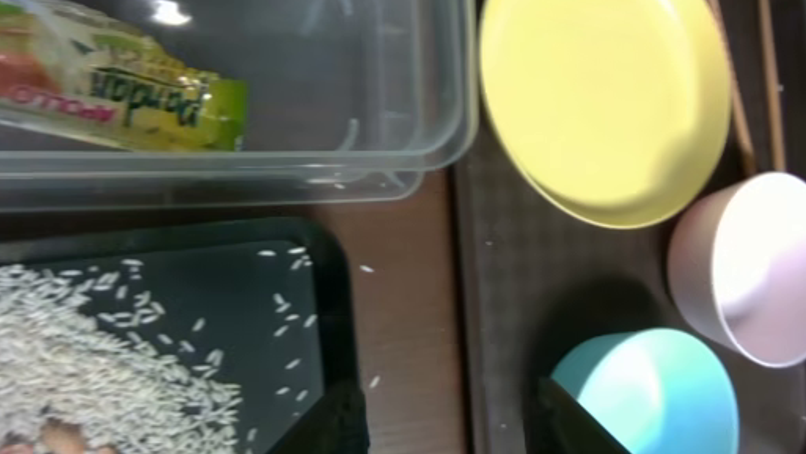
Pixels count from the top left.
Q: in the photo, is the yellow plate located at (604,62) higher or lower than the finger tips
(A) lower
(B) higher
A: (B) higher
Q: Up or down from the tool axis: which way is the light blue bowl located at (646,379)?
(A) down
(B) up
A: (A) down
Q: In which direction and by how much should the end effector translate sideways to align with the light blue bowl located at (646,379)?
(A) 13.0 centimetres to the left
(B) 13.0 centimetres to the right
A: (B) 13.0 centimetres to the right
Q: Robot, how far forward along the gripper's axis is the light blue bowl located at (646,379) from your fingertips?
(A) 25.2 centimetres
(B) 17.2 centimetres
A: (B) 17.2 centimetres
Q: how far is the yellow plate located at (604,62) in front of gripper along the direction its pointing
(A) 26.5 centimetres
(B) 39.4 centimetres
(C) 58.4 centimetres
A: (A) 26.5 centimetres
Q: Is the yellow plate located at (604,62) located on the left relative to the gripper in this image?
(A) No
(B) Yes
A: (A) No
